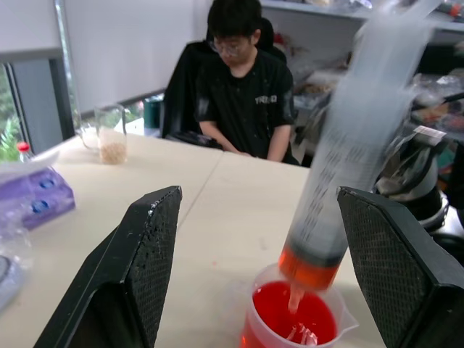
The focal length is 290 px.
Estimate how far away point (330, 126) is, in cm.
18.5
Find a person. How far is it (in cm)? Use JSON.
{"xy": [246, 87], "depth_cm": 110.5}
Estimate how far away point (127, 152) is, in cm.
70.7
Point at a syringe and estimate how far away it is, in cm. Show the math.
Pixel: (348, 159)
Edges: (323, 125), (386, 150)
Size in pixels = √((386 - 323)² + (150 - 125)²) = 68 px
True size ≈ 4.2 cm
Depth = focal length × true size / size in pixels = 290 × 4.2 / 68 = 17.9 cm
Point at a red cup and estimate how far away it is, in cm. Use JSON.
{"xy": [294, 327], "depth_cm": 27.3}
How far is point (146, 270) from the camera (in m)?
0.07
